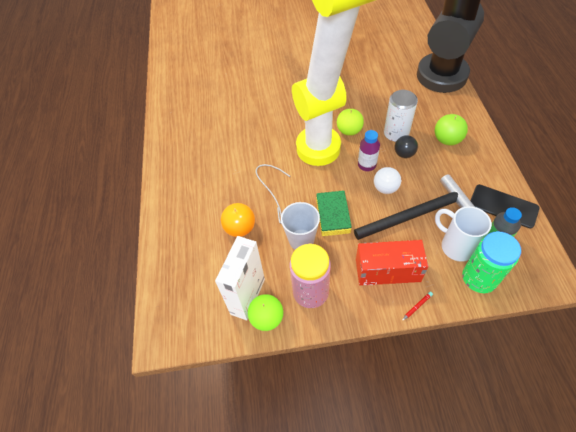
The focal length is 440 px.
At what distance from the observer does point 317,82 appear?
2.942 feet

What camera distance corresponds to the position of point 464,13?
1.062 metres

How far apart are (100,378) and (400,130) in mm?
1298

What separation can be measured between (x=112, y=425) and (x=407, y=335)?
3.423ft

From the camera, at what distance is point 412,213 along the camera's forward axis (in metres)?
0.993

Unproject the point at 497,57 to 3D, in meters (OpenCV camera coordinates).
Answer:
(1.116, -0.843, 2.350)

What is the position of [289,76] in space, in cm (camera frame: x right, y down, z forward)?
(0.5, -41.3, 130.6)

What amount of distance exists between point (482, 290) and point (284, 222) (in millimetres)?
426

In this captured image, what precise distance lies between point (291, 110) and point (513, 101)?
4.831ft

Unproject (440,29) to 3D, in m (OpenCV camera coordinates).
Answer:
(0.381, -0.466, 1.102)

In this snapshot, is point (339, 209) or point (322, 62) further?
point (339, 209)

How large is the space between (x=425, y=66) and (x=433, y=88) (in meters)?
0.072

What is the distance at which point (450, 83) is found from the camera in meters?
1.204

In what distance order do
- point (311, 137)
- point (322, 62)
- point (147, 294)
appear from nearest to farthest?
point (322, 62) < point (147, 294) < point (311, 137)

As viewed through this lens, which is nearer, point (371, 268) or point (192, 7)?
point (371, 268)

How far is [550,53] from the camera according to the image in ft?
7.694

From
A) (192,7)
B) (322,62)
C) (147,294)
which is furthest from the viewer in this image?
(192,7)

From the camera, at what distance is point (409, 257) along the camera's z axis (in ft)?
2.882

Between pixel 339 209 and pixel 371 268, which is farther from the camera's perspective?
pixel 339 209

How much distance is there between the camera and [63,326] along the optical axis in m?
1.654

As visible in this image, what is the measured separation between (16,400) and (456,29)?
5.876 ft

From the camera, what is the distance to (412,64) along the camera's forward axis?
1.306 metres

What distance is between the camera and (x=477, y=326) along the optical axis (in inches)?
61.77
